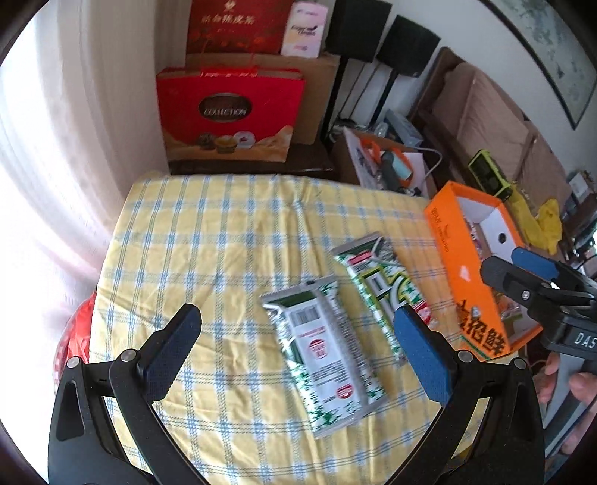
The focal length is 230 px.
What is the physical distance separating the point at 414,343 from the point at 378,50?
934mm

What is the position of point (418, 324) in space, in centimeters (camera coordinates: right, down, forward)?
(5.3, 3.6, 8.6)

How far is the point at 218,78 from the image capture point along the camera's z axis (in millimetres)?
350

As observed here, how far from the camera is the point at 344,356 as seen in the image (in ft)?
0.586

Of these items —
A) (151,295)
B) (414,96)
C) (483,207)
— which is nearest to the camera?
(151,295)

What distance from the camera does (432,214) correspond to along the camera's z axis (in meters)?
0.305

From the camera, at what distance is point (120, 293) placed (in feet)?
0.582

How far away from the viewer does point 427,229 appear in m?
0.307

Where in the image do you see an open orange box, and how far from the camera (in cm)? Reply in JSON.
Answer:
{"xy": [455, 257], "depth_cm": 24.9}

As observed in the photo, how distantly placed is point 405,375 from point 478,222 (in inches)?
13.28

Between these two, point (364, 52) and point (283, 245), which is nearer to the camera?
point (283, 245)

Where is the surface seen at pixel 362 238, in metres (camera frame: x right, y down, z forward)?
(0.077, -0.003, 0.263)

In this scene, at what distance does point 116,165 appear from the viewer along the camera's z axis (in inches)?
8.91

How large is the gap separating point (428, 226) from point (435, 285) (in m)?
0.100

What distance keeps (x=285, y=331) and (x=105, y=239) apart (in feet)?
0.936

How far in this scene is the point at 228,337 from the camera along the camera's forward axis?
0.184 m

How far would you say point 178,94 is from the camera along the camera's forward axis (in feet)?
1.166

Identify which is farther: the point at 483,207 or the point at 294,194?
the point at 483,207

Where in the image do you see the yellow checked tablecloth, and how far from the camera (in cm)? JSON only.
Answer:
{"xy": [208, 239], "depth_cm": 23.0}
